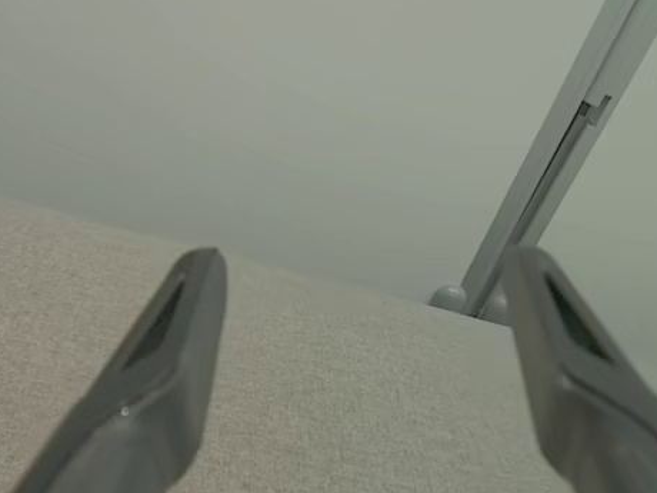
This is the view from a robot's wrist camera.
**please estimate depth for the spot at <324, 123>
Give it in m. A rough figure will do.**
0.71 m

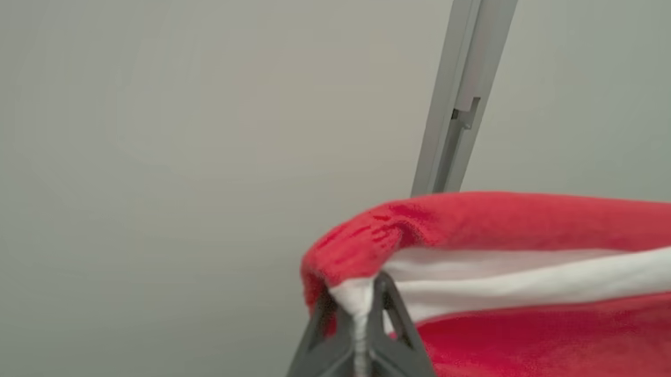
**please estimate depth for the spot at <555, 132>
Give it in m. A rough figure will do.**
0.53 m

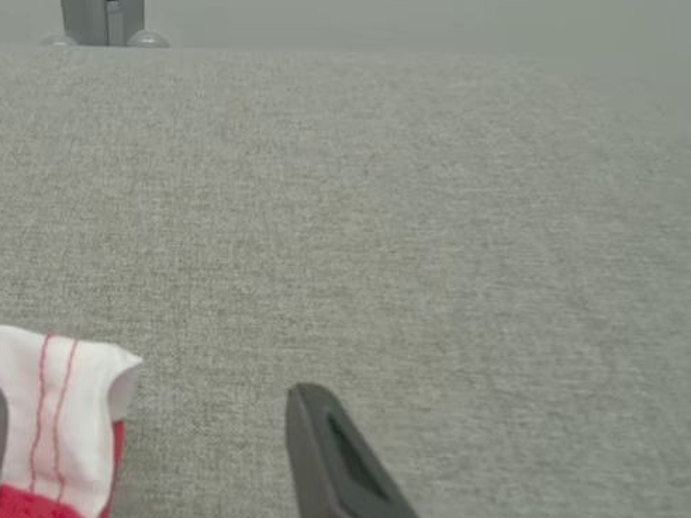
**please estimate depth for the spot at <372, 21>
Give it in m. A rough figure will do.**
0.60 m

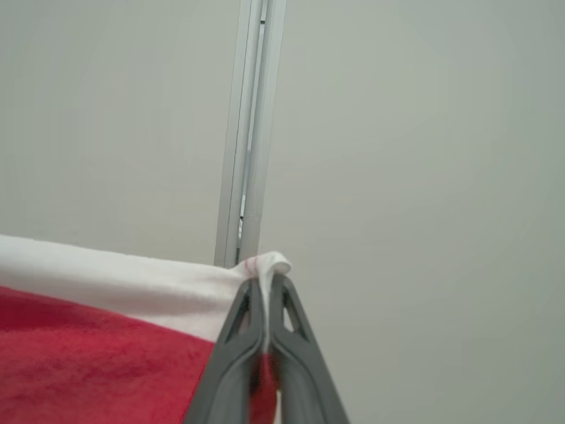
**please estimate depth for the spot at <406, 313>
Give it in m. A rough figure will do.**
0.58 m

